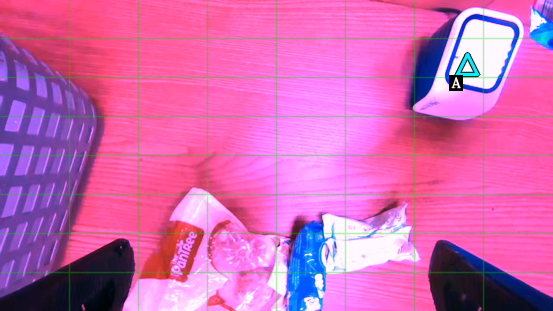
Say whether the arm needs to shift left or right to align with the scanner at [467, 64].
Right, judging by the image.

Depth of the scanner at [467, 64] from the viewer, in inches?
Around 13.5 inches.

